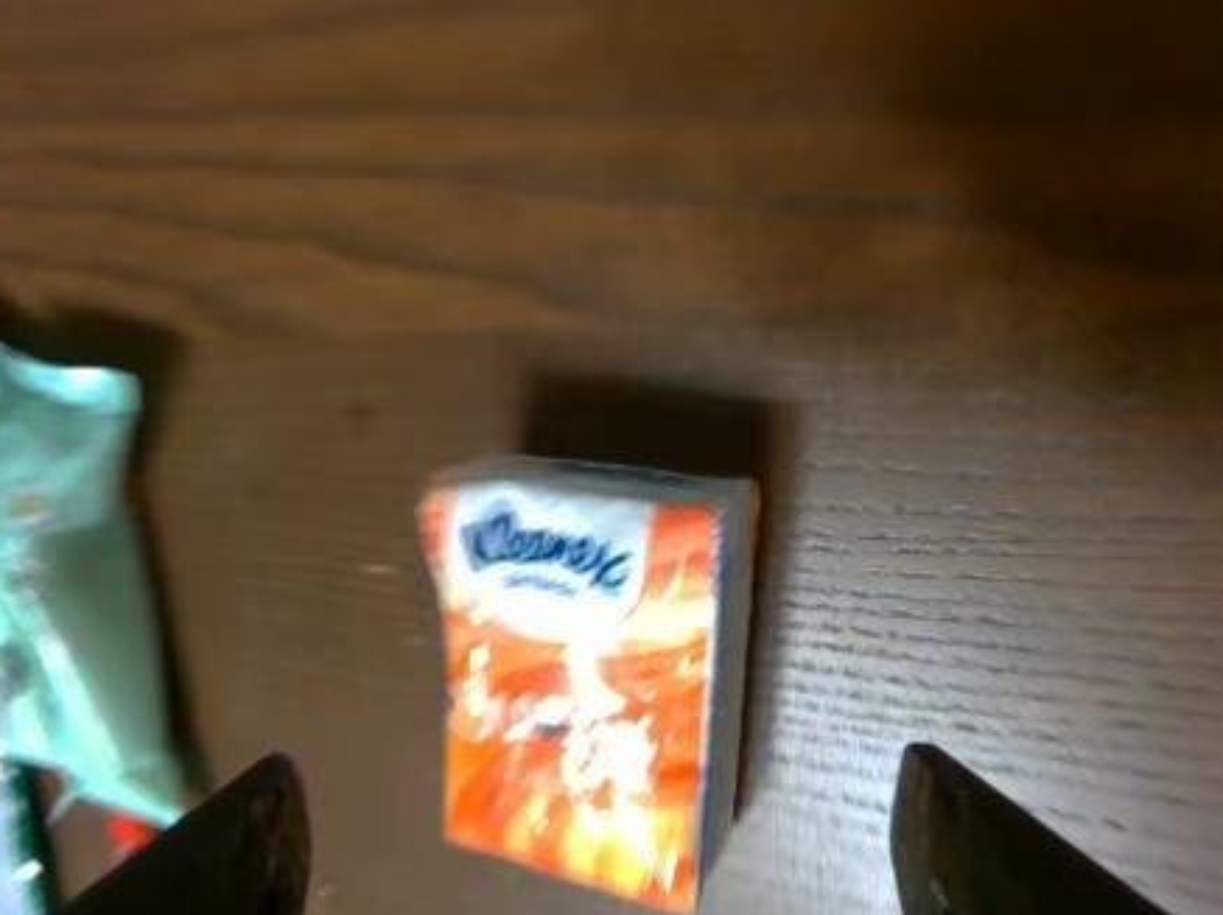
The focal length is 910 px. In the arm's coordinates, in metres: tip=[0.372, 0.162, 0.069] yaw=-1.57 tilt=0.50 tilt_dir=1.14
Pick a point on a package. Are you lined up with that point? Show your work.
Package: at (589, 558)
Going straight down, the gripper lands at: (739, 654)
Error right in the image ~ -0.022 m
Error up in the image ~ 0.015 m
Image right, in the arm's axes = (cos(yaw), sin(yaw)) = (cos(-1.57), sin(-1.57)) = (0.001, -1.000)
Image up, in the arm's axes = (-sin(yaw), cos(yaw)) = (1.000, 0.001)
Move = error right * image right + error up * image up = -0.022 * (0.001, -1.000) + 0.015 * (1.000, 0.001) = (0.015, 0.022) m
Goal = tip + move = (0.372, 0.162) + (0.015, 0.022) = (0.387, 0.184) m
Distance to move = sqrt(0.015**2 + 0.022**2) = 0.027 m
Lined up (within 0.02 m)? 0.027 >= 0.02, so no
